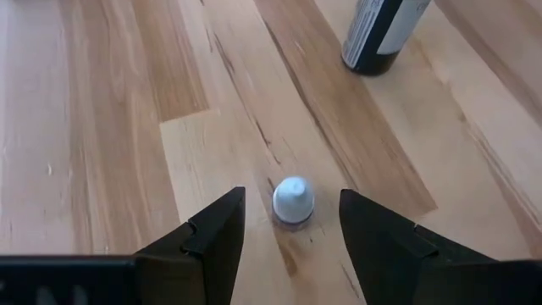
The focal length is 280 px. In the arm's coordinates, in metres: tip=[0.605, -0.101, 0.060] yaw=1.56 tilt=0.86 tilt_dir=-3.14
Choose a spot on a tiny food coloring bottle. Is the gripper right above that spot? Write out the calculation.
Tiny food coloring bottle: pixel (293, 202)
Spot straight below the gripper: (298, 202)
Offset right in the image ≈ -0.002 m
Offset up in the image ≈ -0.004 m
Image right, in the arm's axes = (cos(yaw), sin(yaw)) = (cos(1.56), sin(1.56)) = (0.011, 1.000)
Image up, in the arm's axes = (-sin(yaw), cos(yaw)) = (-1.000, 0.011)
Move = offset right × image right + offset up × image up = -0.002 × (0.011, 1.000) + (-0.004) × (-1.000, 0.011) = (0.004, -0.002) m
Goal = tip + move = (0.605, -0.101) + (0.004, -0.002) = (0.609, -0.103) m
Length of the move = √(0.004² + (-0.002)²) = 0.004 m
Lined up (within 0.02 m)? 0.004 < 0.02, so yes
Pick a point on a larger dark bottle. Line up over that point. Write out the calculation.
Larger dark bottle: pixel (382, 30)
Spot straight below the gripper: (298, 202)
Offset right in the image ≈ 0.049 m
Offset up in the image ≈ 0.091 m
Image right, in the arm's axes = (cos(yaw), sin(yaw)) = (cos(1.56), sin(1.56)) = (0.011, 1.000)
Image up, in the arm's axes = (-sin(yaw), cos(yaw)) = (-1.000, 0.011)
Move = offset right × image right + offset up × image up = 0.049 × (0.011, 1.000) + 0.091 × (-1.000, 0.011) = (-0.090, 0.050) m
Goal = tip + move = (0.605, -0.101) + (-0.090, 0.050) = (0.515, -0.051) m
Length of the move = √((-0.090)² + 0.050²) = 0.103 m
Already lined up (within 0.02 m)? 0.103 ≥ 0.02, so no
